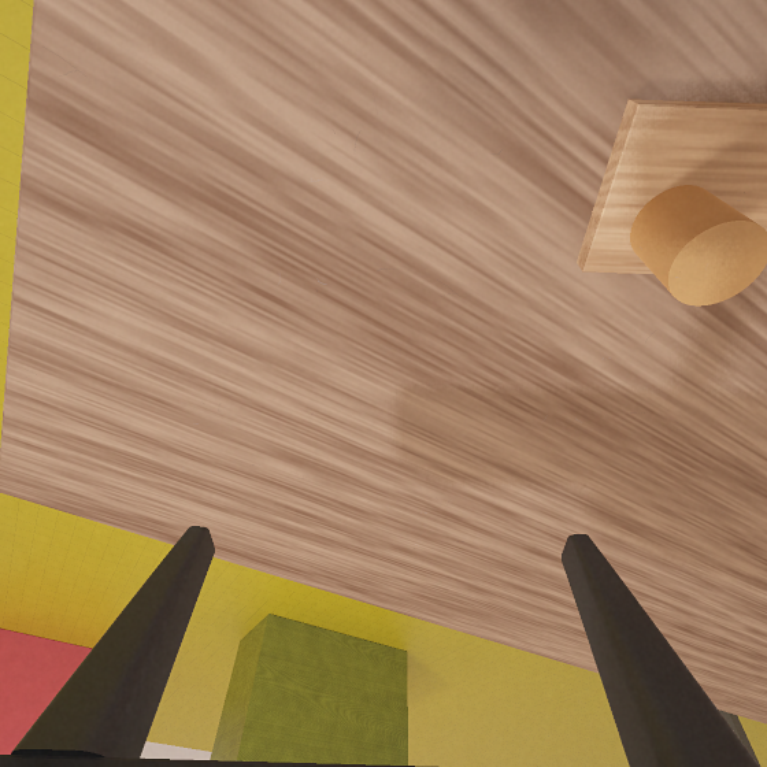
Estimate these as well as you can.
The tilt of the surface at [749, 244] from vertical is 90 degrees.
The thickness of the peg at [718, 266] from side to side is 3 cm.
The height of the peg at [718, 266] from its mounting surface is 3 cm.
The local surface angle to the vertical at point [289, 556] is 90 degrees.
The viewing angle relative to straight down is 41 degrees.
